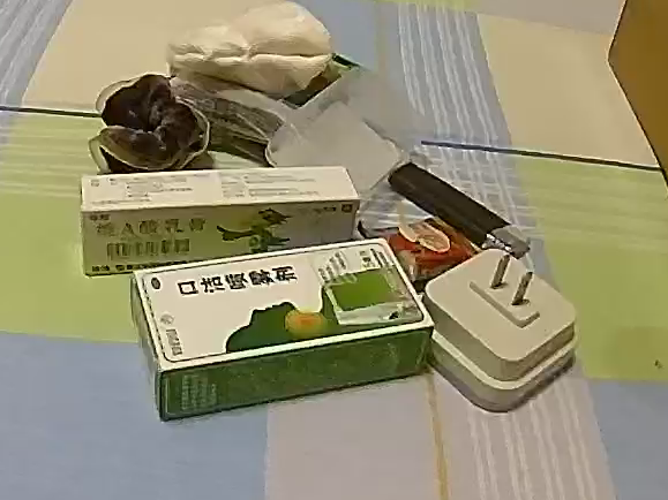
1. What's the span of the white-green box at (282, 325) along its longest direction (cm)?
11.8 cm.
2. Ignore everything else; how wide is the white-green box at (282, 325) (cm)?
6.2 cm.
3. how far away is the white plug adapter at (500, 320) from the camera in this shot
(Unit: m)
0.367 m.
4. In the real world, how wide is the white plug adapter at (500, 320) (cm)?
6.7 cm.
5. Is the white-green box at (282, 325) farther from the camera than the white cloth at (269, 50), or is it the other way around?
The white cloth.
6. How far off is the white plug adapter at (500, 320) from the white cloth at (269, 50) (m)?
0.208 m.
